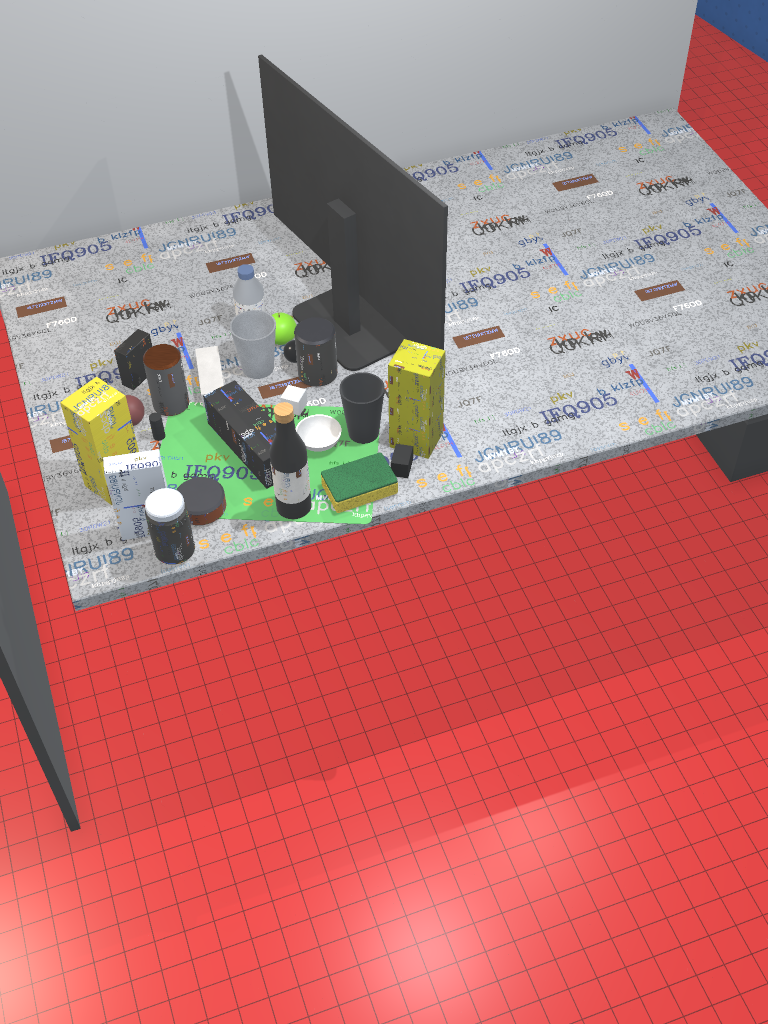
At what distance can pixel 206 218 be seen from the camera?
2.64 m

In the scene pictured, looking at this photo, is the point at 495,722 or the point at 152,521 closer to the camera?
the point at 152,521

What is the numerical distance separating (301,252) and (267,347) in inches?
15.05

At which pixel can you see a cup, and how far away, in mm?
(255, 342), 2240 mm

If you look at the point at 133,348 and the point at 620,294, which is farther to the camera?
the point at 620,294

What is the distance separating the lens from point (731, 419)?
2.26 m

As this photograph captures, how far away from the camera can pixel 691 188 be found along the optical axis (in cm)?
268.6

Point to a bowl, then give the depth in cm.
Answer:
(319,432), 222.5 cm

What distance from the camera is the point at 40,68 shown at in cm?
230.8

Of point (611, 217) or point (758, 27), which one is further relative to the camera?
point (758, 27)

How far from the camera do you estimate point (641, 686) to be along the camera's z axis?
2687mm

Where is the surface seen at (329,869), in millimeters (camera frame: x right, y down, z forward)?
(-106, 694, 2429)

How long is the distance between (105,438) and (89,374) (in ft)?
1.17

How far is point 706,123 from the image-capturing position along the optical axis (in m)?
4.07

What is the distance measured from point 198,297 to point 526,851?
1.27 m

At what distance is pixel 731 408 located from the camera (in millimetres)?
2255

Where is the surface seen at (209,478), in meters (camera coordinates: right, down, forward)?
(-0.295, -0.057, 2.116)

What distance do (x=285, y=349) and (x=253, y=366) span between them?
2.89 inches

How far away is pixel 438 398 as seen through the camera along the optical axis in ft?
6.97
